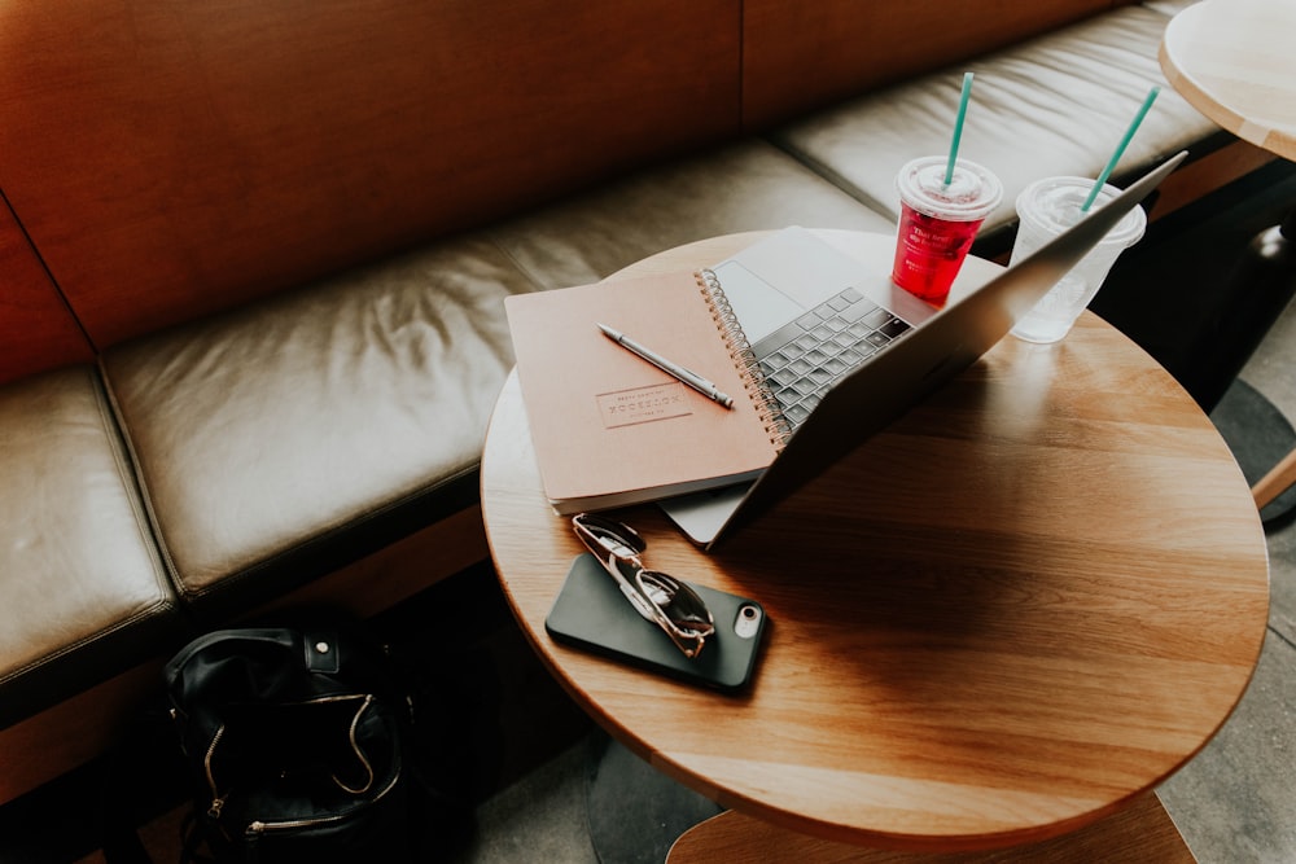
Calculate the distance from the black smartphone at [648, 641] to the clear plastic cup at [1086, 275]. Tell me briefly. 452 millimeters
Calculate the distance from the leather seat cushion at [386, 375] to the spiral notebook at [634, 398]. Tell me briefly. 394 millimeters
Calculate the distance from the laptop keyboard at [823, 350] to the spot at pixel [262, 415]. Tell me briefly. 557 millimeters
